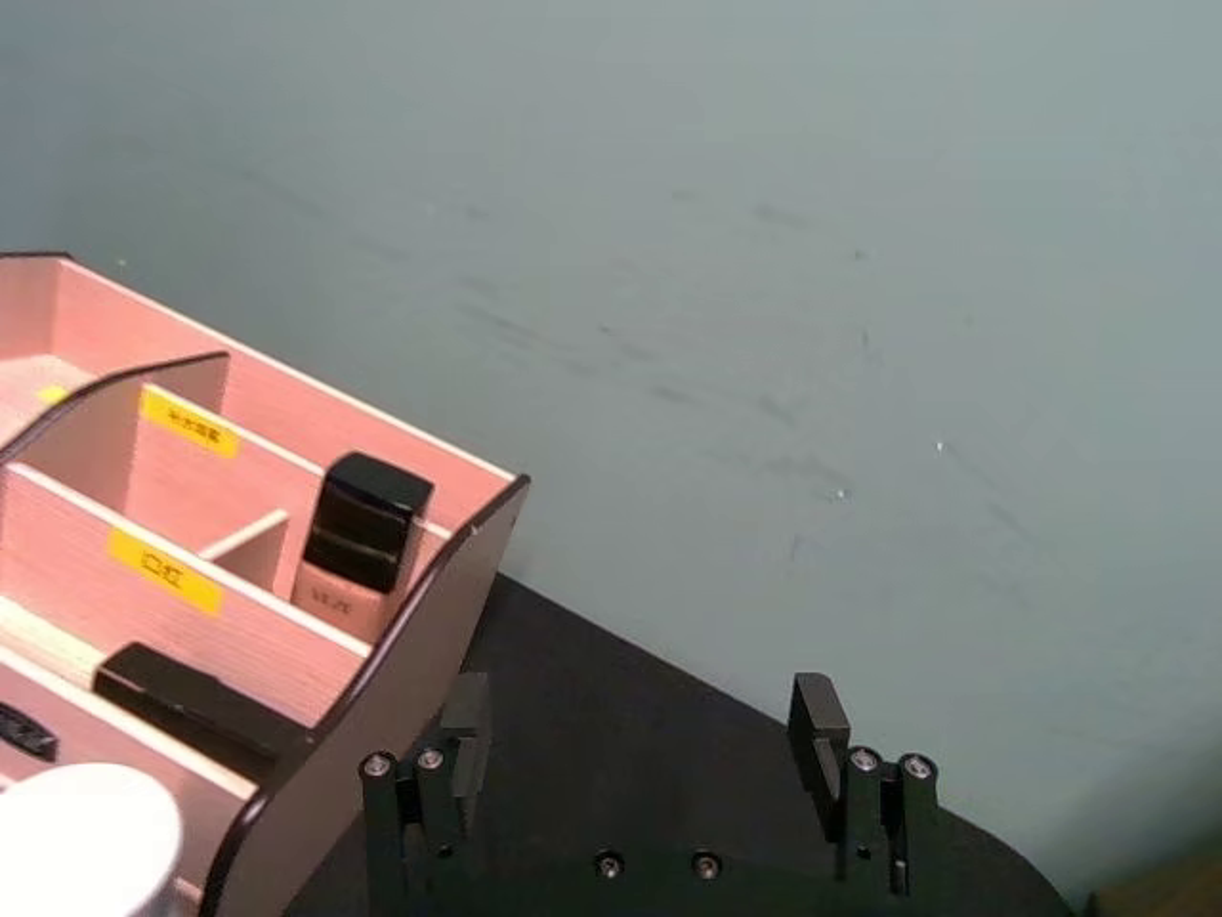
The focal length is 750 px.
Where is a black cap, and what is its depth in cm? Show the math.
Position in the image: (371, 497)
Endpoints: (341, 575), (387, 463)
Size in pixels = √((387 − 341)² + (575 − 463)²) = 121 px
True size ≈ 4.6 cm
Depth = focal length × true size ÷ size in pixels = 750 × 4.6 ÷ 121 = 28.5 cm
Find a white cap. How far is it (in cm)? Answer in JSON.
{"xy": [90, 831], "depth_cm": 13.7}
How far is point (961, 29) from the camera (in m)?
0.379
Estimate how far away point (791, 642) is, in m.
0.496
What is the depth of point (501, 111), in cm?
46.0
